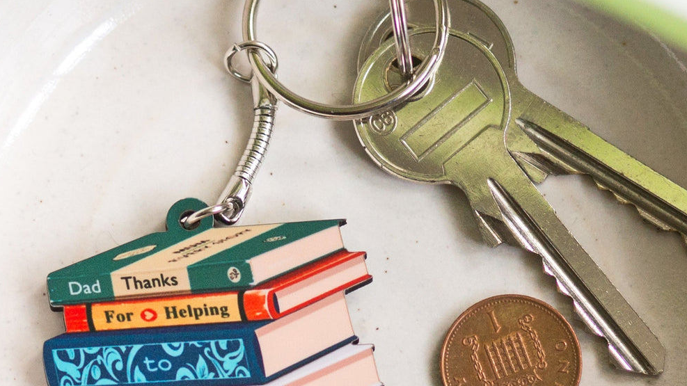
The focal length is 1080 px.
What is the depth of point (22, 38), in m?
0.153
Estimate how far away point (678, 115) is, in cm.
15.6
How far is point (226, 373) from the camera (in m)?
0.145
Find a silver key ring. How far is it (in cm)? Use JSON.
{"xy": [352, 108], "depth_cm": 15.1}
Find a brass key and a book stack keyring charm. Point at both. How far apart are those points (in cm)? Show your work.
Brass key: pixel (491, 178), depth ~ 15.5 cm
Book stack keyring charm: pixel (243, 379), depth ~ 14.5 cm
Gap in the image plane ~ 4.5 cm
Depth gap = 15.5 - 14.5 = 1.0 cm
Straight-line distance = sqrt(gap in the image plane**2 + depth gap**2) = sqrt(4.5**2 + 1.0**2) = 4.6 cm
